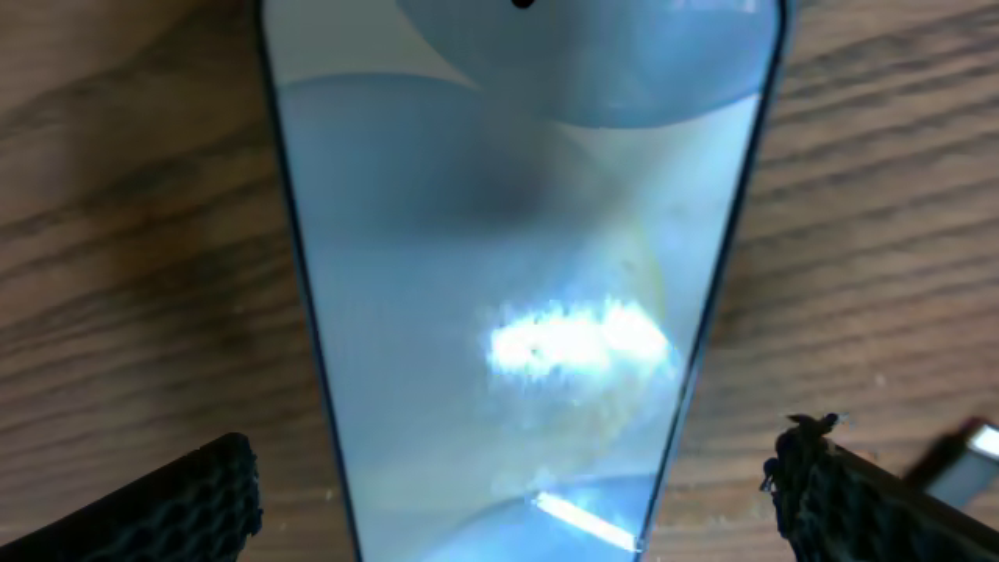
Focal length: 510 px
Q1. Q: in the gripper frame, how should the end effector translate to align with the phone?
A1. right by 0.4 cm / up by 5.8 cm

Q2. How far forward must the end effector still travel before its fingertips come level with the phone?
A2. about 0.8 cm

